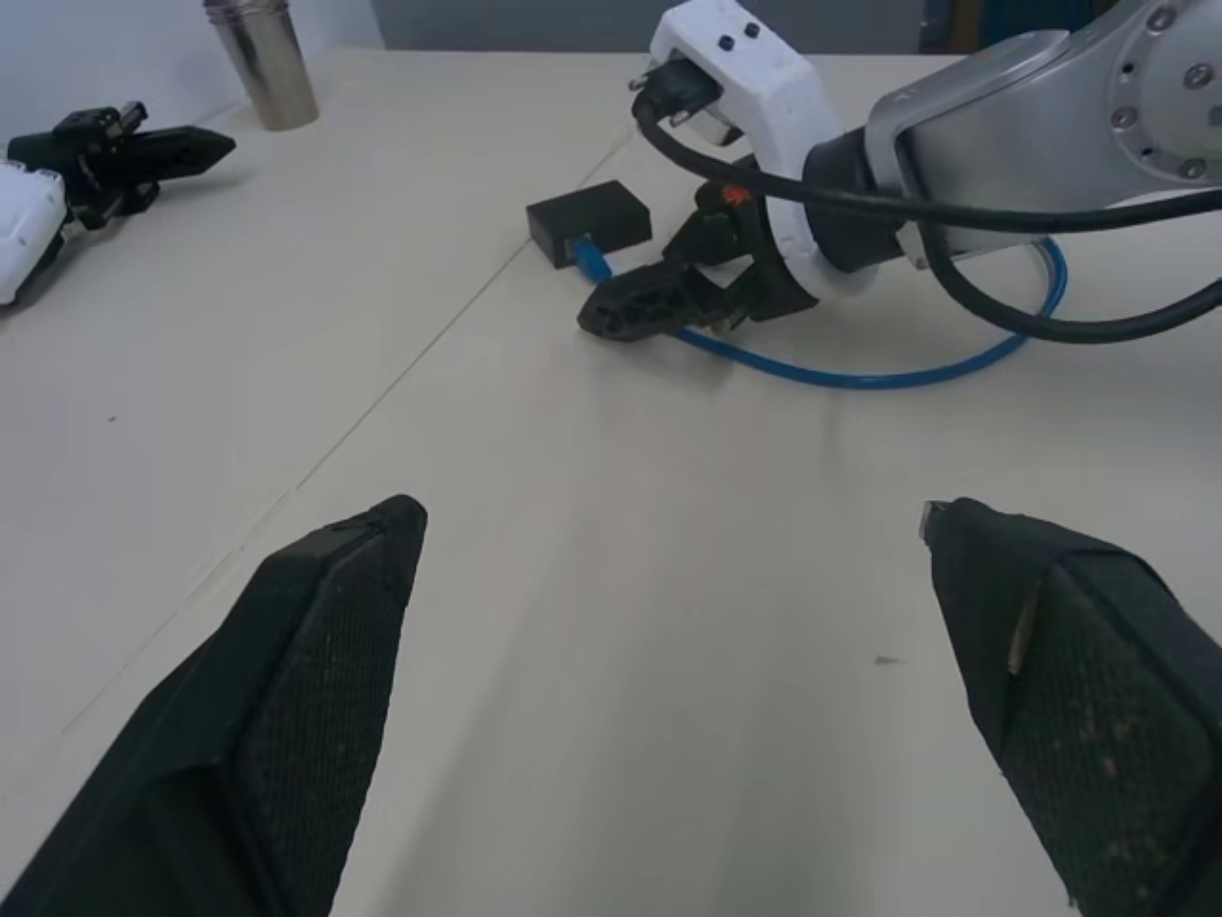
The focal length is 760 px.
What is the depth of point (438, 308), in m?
0.38
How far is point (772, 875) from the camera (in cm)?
17.6
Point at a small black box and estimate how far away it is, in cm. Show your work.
Position in the image: (608, 214)
Edges: (535, 240), (644, 205)
Size in pixels = √((644 − 535)² + (240 − 205)²) = 114 px
True size ≈ 6.0 cm
Depth = focal length × true size ÷ size in pixels = 760 × 6.0 ÷ 114 = 40.0 cm
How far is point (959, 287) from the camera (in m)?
0.24
